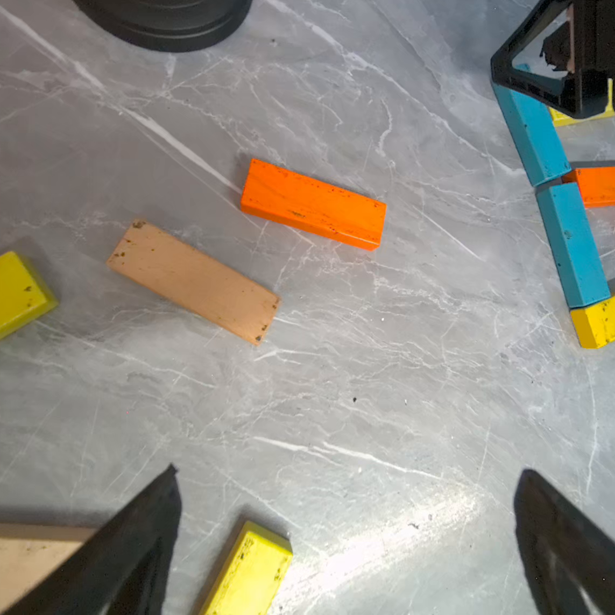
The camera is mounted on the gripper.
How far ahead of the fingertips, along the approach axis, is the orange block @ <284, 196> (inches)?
6.2in.
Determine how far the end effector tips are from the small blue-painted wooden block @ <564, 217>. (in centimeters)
26.9cm.
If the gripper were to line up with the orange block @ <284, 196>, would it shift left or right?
Left.
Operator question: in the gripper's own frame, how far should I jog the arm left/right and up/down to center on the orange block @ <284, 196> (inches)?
Left 1.6in / up 1.3in.
